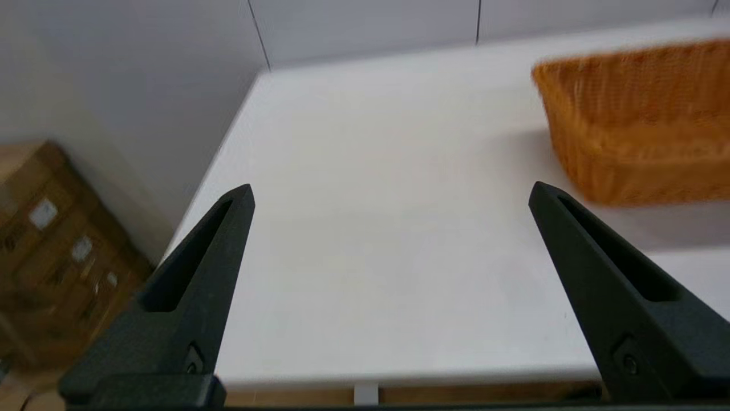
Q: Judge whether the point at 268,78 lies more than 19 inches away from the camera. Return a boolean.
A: true
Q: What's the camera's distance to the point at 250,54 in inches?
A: ~27.1 inches
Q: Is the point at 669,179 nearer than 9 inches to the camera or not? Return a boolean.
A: false
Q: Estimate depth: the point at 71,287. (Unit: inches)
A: ~39.0 inches
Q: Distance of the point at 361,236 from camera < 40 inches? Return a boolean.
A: true
